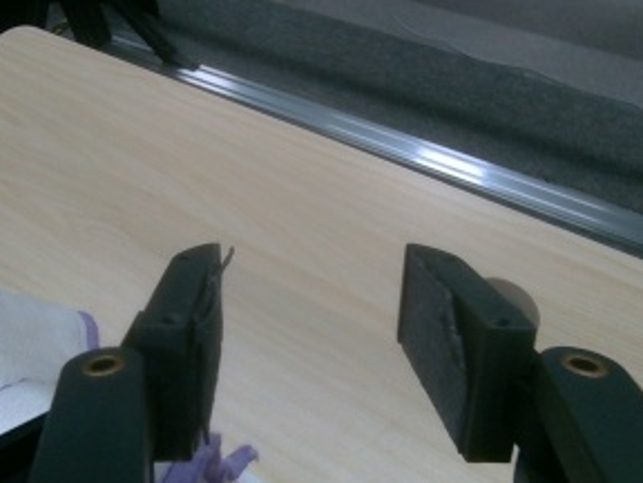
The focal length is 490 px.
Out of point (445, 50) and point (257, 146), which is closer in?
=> point (257, 146)
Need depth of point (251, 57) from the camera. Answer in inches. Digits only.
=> 56.4
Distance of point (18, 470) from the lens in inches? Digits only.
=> 2.2
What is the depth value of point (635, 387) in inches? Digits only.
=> 2.6
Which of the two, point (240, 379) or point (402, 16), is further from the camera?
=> point (402, 16)
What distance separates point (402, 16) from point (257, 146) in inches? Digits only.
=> 52.2
